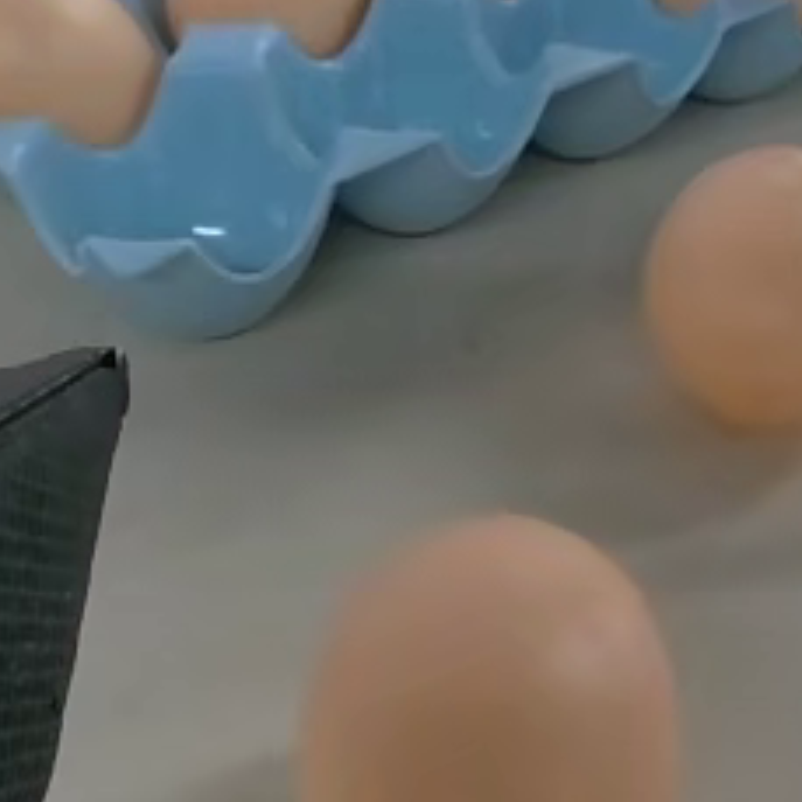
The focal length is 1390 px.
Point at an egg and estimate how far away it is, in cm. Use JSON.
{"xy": [492, 747], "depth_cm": 12.9}
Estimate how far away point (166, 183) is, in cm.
23.0
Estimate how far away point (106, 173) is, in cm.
23.3
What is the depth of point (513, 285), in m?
0.238
